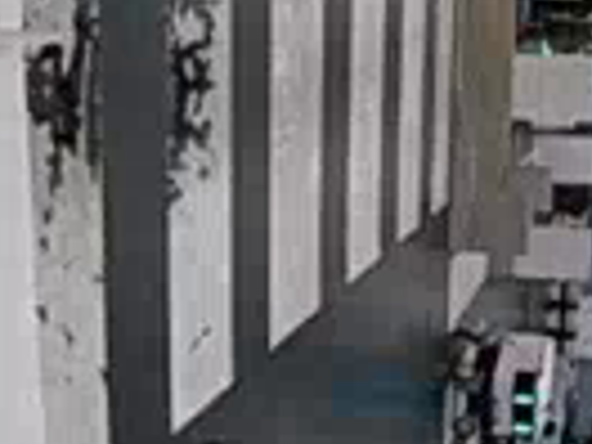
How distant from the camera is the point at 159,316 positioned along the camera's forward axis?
100.42 inches

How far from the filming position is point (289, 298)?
3.506 m

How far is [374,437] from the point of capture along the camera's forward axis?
493.6 cm

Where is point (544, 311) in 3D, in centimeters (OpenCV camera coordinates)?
(357.6, 128.9, 1361.1)

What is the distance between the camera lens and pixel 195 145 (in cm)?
267.0

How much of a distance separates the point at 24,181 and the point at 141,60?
1780 mm

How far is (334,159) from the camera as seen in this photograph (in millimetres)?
3909

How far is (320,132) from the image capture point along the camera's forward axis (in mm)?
3714

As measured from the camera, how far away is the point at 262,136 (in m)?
3.142

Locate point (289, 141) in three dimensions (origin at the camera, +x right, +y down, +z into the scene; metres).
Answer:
(-0.012, -0.278, 3.390)

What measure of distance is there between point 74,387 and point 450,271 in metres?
4.883

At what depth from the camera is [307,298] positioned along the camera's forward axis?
3.694 metres

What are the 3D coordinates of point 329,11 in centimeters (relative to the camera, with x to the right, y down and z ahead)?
(13.8, -80.4, 373.0)

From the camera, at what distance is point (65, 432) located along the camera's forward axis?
2161mm

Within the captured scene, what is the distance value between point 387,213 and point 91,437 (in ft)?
9.237
